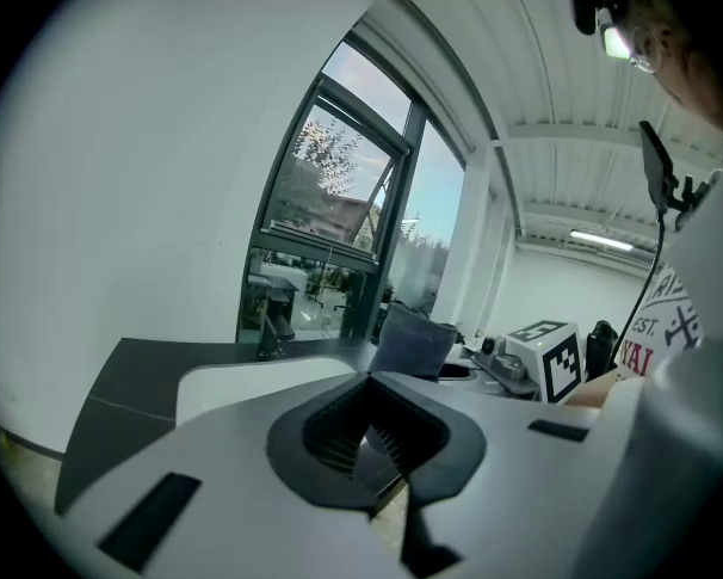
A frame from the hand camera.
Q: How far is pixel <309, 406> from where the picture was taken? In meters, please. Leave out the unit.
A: 0.068
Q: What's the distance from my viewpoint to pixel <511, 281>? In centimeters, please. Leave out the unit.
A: 317.3
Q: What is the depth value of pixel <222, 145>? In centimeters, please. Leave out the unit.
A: 32.7
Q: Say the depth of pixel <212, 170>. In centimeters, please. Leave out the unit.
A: 33.7
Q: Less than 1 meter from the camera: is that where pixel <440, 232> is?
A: no
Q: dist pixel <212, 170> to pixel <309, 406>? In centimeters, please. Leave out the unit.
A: 57.6
